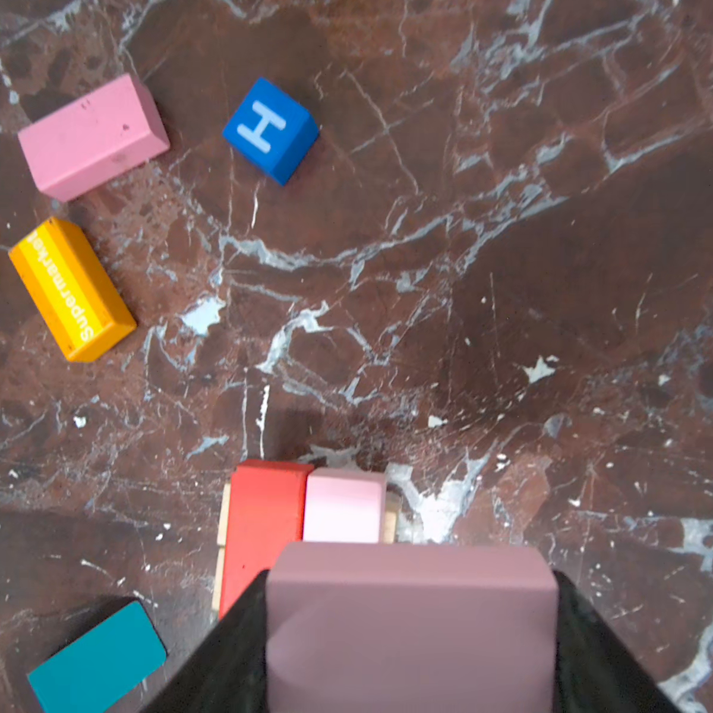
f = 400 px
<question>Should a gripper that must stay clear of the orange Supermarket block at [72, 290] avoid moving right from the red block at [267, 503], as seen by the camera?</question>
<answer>no</answer>
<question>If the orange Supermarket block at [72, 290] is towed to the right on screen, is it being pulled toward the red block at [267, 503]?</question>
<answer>yes</answer>
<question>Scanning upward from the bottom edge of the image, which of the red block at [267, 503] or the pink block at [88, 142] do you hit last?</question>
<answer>the pink block</answer>
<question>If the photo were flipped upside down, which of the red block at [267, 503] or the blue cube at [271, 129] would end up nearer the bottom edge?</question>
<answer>the blue cube</answer>
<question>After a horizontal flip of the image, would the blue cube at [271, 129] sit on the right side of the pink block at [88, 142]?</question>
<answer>no</answer>
